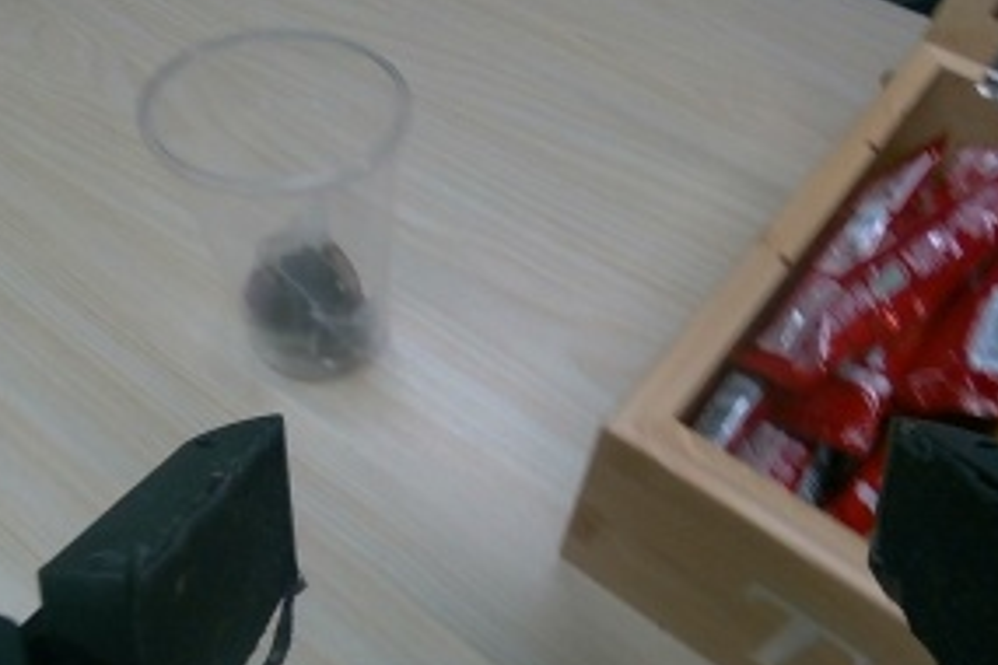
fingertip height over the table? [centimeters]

12.5

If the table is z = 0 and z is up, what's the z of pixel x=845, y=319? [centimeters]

7.7

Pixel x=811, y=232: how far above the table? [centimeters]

7.5

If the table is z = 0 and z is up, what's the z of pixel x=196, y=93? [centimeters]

8.7

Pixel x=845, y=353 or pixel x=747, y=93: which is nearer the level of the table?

pixel x=747, y=93

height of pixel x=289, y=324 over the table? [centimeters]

3.4

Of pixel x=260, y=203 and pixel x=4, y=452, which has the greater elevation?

pixel x=260, y=203

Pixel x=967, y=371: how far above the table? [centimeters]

7.4

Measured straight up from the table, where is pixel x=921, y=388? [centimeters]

6.8

